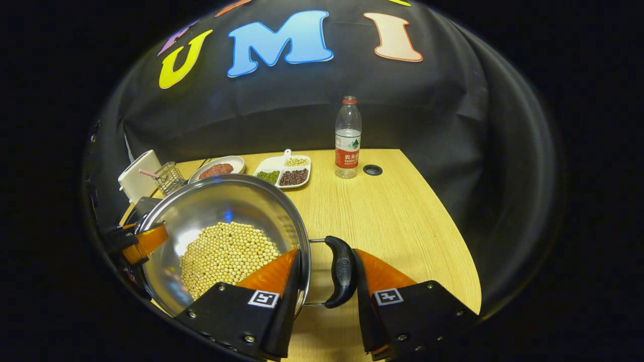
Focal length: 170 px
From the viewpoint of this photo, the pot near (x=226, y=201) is 223 mm away.
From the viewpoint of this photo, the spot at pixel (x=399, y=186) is 364 mm away.
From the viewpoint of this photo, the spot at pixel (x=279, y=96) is 420 mm away.
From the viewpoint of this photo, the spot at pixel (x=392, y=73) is 344 mm away.
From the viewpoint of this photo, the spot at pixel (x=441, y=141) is 459 mm away.
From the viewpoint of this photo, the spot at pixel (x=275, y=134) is 507 mm away.
